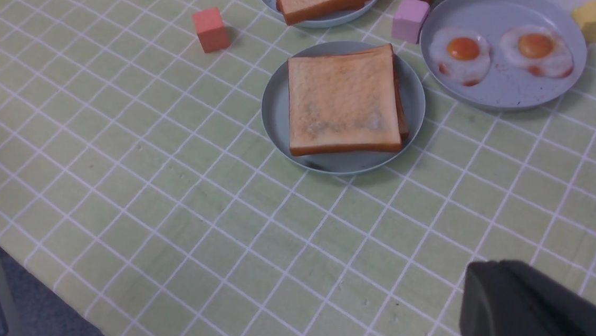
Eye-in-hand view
Prompt: The surface at 497,316 and the surface at 204,190: how much farther off is the second one?
A. 45 cm B. 30 cm
Response: A

Prompt: What's the depth of the surface at 374,89 in this frame?
A. 197 cm B. 53 cm C. 102 cm
Response: B

Prompt: Compute the depth of the surface at 384,106 in camera coordinates.
A. 52 cm B. 180 cm C. 28 cm D. 96 cm
Response: A

Prompt: The surface at 300,195 is how far from the camera?
A. 52 cm B. 26 cm
Response: A

